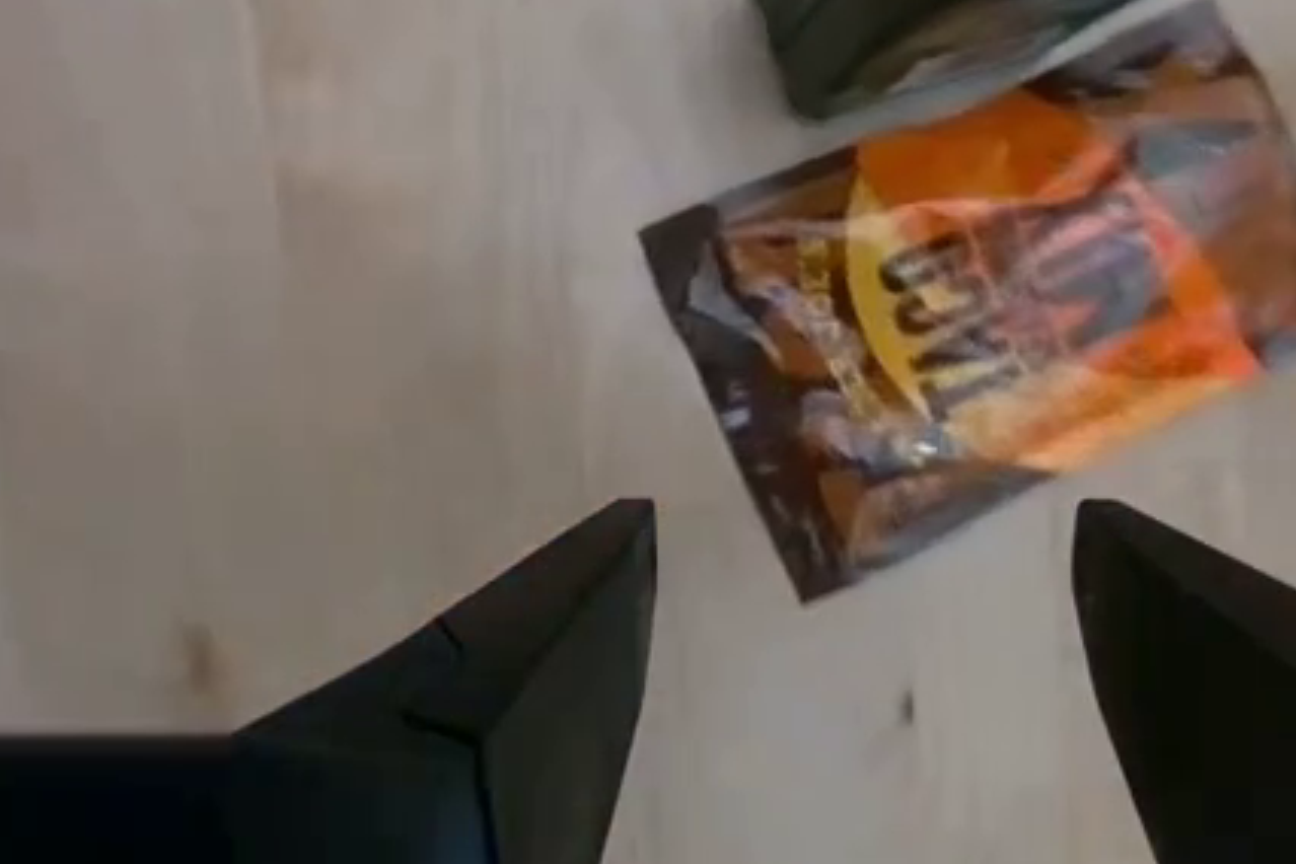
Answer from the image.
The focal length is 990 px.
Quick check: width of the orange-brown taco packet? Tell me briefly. 7.4 cm wide.
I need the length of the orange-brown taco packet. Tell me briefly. Probably 13.2 cm.
